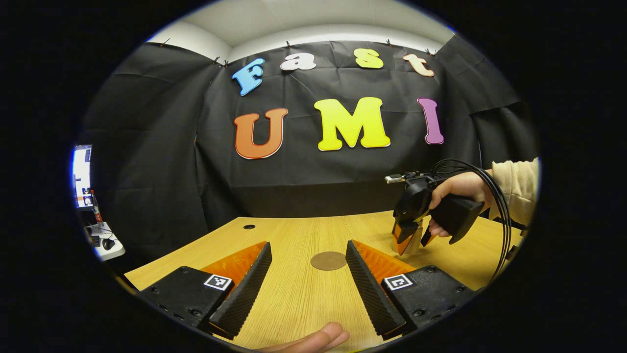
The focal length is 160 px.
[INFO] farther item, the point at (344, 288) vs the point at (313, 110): the point at (313, 110)
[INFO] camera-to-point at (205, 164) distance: 71.0 cm
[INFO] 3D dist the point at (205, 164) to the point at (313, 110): 65.9 cm
